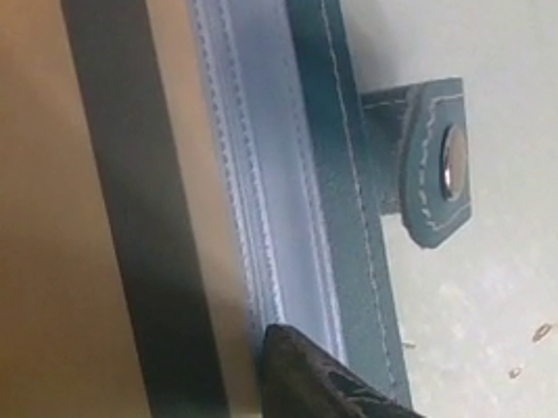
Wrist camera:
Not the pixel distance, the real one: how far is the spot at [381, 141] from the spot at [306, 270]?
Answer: 0.026 metres
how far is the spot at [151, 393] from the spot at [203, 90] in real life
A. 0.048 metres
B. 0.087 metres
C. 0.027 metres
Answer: A. 0.048 metres
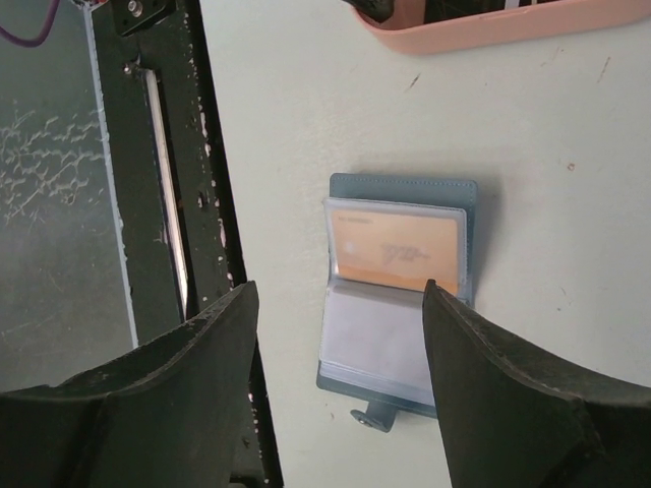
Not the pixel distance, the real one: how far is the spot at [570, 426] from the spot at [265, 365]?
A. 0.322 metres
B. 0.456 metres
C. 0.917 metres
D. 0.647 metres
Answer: A. 0.322 metres
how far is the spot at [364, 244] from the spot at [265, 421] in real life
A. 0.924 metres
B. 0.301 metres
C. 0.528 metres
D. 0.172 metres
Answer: D. 0.172 metres
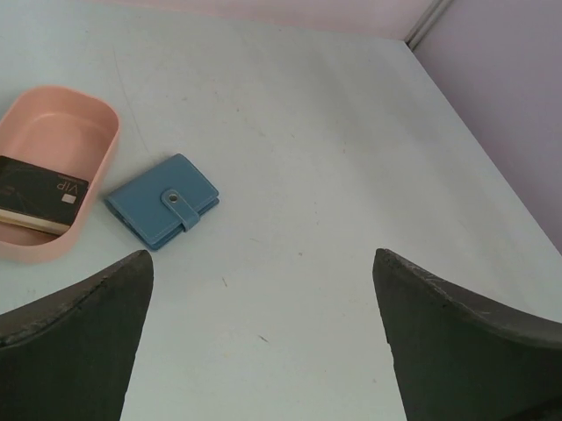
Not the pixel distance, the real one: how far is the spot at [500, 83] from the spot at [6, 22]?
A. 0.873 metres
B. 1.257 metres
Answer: A. 0.873 metres
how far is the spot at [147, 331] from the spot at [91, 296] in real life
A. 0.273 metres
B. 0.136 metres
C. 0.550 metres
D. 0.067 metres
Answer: A. 0.273 metres
